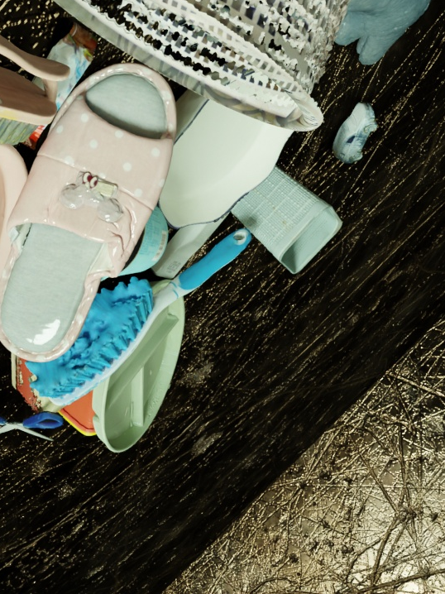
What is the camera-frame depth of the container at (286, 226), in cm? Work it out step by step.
Edges: (257, 185), (321, 249)
Physical size parallel to the image plane ≈ 11.4 cm
Apparent size = sqrt((321 - 257)^2 + (249 - 185)^2) = 91 px
Focal length ≈ 760 px
Distance from the camera = focal length * physical size / apparent size = 760 * 11.4 / 91 = 95.2 cm
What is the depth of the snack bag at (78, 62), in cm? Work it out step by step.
Edges: (96, 36), (24, 143)
Physical size parallel to the image plane ≈ 10.3 cm
Apparent size = sqrt((96 - 24)^2 + (143 - 36)^2) = 129 px
Distance from the camera = focal length * physical size / apparent size = 760 * 10.3 / 129 = 60.7 cm
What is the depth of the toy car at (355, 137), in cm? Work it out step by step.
Edges: (370, 104), (341, 161)
Physical size parallel to the image plane ≈ 8.6 cm
Apparent size = sqrt((370 - 341)^2 + (161 - 104)^2) = 64 px
Distance from the camera = focal length * physical size / apparent size = 760 * 8.6 / 64 = 102.1 cm
